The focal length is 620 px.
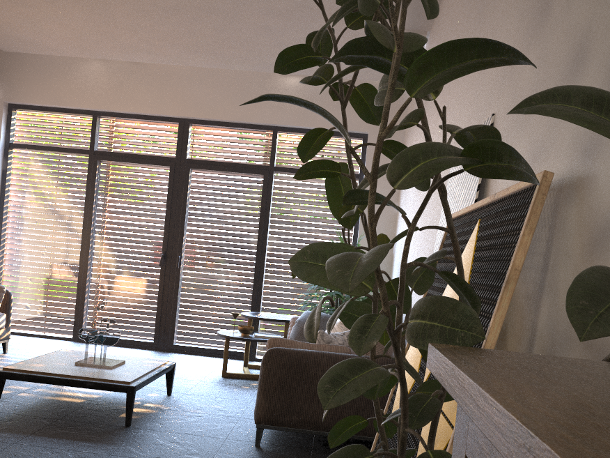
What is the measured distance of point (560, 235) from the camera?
1766 mm

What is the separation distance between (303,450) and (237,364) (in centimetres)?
316

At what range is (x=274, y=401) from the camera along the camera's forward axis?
13.3 feet

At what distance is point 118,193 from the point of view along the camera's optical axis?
25.7 ft

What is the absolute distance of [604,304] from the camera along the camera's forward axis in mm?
733

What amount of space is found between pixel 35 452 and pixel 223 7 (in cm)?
391

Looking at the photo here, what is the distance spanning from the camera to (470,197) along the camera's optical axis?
290 centimetres

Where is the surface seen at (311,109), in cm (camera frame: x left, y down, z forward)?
(-1, -19, 102)

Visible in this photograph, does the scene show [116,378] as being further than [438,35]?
No

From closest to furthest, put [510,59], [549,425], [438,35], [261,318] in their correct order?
[549,425], [510,59], [438,35], [261,318]

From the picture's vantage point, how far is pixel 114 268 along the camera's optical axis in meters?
7.79

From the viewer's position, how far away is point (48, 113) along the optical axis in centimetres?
796

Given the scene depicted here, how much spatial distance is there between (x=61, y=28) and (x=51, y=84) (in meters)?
1.49

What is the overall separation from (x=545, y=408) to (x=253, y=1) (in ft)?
17.4

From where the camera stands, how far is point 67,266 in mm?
7826

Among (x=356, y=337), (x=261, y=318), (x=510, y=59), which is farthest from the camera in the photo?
(x=261, y=318)

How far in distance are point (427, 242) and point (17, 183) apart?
576 centimetres

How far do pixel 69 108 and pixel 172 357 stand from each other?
338cm

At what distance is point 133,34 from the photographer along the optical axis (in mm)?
6461

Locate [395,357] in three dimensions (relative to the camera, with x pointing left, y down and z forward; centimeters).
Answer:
(-17, 25, 117)

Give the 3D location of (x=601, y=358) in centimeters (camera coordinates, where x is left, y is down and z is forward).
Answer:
(-68, 30, 140)

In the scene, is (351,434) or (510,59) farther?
(351,434)

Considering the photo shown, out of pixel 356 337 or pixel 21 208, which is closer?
pixel 356 337
